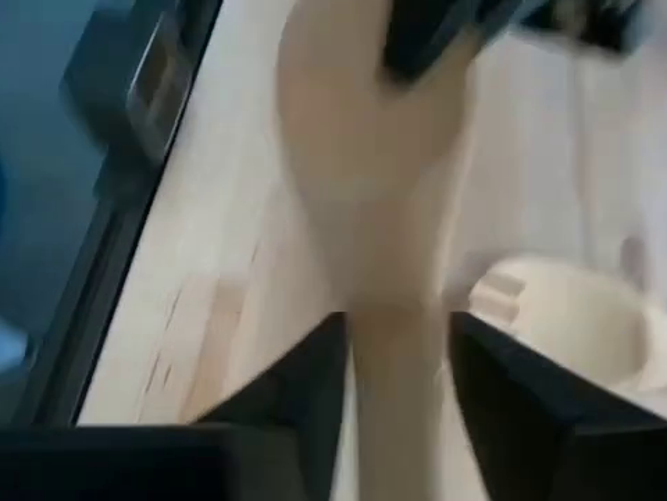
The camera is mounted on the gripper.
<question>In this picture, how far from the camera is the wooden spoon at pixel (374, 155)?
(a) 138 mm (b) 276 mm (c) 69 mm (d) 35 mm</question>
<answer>(a) 138 mm</answer>
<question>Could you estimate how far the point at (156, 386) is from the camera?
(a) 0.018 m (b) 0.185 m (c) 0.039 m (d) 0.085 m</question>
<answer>(b) 0.185 m</answer>
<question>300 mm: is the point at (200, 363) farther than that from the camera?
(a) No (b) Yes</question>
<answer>(a) No</answer>
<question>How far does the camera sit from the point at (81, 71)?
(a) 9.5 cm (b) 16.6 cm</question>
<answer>(b) 16.6 cm</answer>
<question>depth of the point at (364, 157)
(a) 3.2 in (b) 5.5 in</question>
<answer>(b) 5.5 in</answer>
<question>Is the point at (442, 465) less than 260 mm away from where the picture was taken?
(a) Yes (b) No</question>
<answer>(a) Yes</answer>
